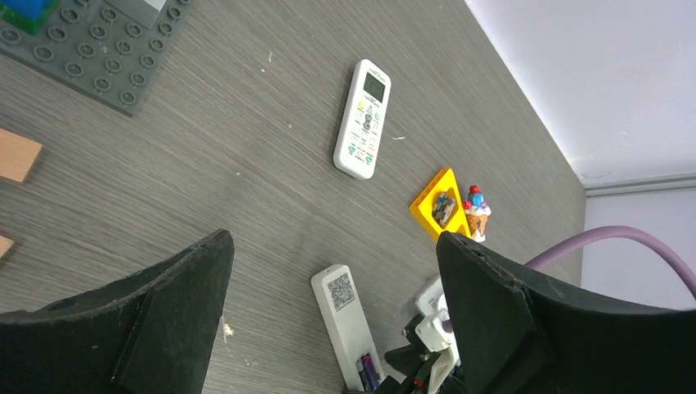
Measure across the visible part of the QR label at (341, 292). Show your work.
Physical span ≈ 2.7 cm
Edges: (337, 278), (346, 305)
Apparent span = √((346 − 337)² + (305 − 278)²) = 28 px
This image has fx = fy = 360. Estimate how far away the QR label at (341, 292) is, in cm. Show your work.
Distance from the camera = focal length × physical span / apparent span = 360 × 2.7 / 28 = 34.7 cm
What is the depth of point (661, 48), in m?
0.597
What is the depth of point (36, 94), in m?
0.219
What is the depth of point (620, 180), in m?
0.893
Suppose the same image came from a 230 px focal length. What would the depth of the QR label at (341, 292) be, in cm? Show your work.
Distance from the camera = focal length × physical span / apparent span = 230 × 2.7 / 28 = 22.2 cm
